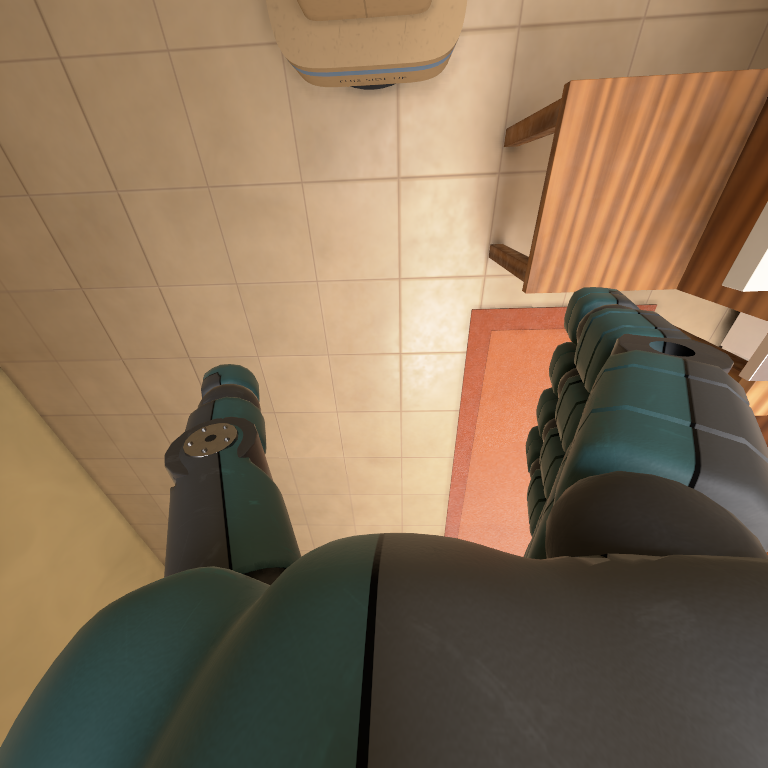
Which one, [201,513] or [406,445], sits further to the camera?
[406,445]

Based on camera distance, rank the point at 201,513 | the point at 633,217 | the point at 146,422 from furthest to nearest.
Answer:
the point at 146,422
the point at 633,217
the point at 201,513

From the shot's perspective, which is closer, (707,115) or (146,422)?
(707,115)

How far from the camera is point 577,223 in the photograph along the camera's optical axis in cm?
76.2

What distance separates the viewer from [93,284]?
135.6cm

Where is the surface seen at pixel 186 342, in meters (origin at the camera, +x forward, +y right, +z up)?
(1.499, -0.980, 0.206)

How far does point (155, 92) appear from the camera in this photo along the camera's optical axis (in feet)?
3.293

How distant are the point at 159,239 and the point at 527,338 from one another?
5.418 feet

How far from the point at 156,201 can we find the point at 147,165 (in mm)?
114

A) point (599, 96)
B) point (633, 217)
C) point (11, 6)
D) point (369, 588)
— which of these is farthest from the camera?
point (11, 6)

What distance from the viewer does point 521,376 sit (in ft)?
4.997

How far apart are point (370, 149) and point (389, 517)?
2.148 m

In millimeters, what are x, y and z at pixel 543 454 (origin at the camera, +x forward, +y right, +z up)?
(146, 77, -34)

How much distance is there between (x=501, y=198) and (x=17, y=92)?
169.9 centimetres

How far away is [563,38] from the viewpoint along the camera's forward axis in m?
0.911

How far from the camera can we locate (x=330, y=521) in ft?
7.446

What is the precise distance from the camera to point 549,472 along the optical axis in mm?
132

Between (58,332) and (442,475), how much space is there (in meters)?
2.210

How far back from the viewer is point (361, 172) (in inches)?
43.49

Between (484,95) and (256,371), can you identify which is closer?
(484,95)

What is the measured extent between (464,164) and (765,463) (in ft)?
4.354

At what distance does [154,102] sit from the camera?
1.017 meters

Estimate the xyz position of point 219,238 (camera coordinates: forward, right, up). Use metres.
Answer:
(1.238, -0.674, 0.596)
